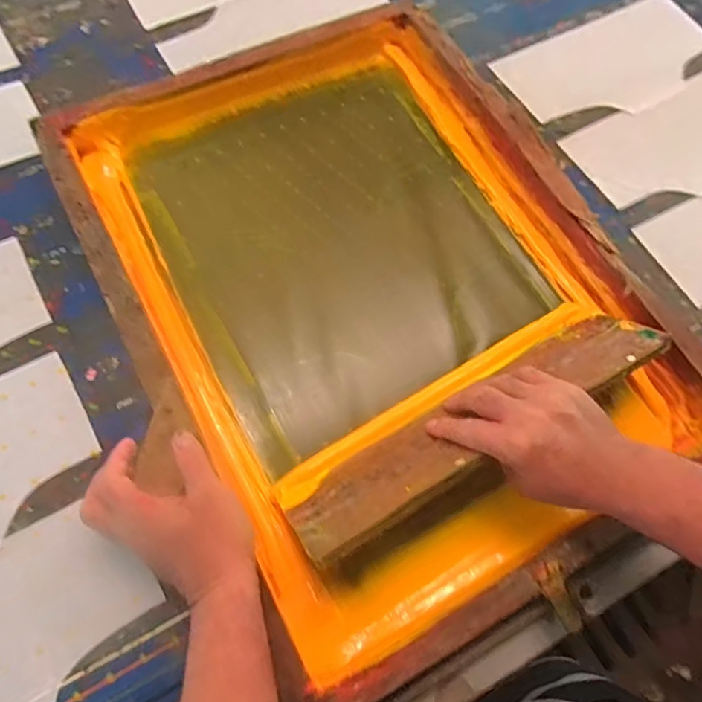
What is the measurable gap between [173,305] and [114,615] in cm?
31.4

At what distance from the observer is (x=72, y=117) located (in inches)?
24.15

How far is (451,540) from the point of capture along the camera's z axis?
494 mm

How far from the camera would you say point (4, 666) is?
1.387ft

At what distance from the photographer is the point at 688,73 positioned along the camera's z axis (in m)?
0.769

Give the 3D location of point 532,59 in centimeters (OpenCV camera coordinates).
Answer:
(25.7, -41.0, 77.2)

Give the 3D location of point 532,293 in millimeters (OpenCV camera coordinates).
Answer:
(209, -64, 605)

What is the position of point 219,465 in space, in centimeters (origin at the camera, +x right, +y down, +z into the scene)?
(-12.8, 11.2, 49.5)

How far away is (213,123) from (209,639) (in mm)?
594

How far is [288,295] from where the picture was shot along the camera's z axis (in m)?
0.587

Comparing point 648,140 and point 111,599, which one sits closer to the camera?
point 111,599

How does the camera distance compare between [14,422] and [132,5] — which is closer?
[14,422]

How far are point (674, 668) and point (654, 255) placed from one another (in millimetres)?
1306

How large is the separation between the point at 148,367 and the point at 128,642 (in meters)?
0.246

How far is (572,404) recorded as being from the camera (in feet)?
1.381

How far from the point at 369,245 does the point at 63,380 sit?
36.0 centimetres

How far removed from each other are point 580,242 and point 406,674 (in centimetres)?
47.9

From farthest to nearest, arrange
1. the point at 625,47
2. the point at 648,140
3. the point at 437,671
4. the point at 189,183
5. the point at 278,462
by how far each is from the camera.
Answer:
the point at 625,47 > the point at 648,140 > the point at 189,183 > the point at 278,462 > the point at 437,671

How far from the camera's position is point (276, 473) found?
1.646 ft

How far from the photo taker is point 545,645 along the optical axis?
18.56 inches

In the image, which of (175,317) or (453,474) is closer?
(453,474)

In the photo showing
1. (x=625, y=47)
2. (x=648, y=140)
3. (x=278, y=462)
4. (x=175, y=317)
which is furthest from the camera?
(x=625, y=47)

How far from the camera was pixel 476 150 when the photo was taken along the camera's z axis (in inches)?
26.73
